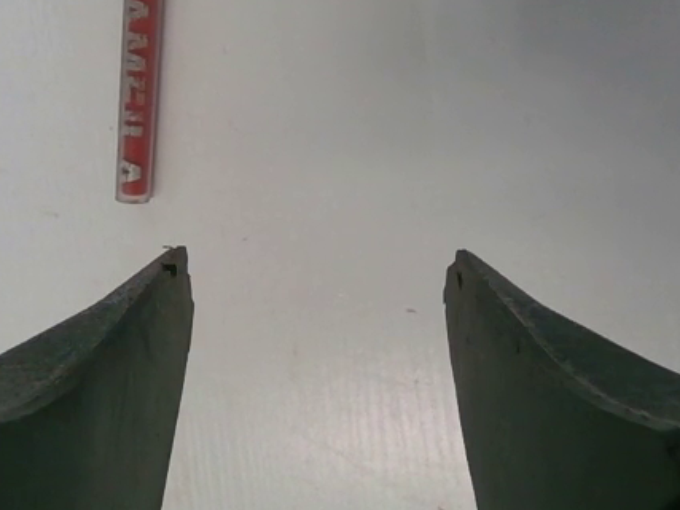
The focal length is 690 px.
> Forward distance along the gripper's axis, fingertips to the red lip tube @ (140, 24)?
Approximately 12.1 cm.
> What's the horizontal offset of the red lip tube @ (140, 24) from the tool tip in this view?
6.5 cm left.
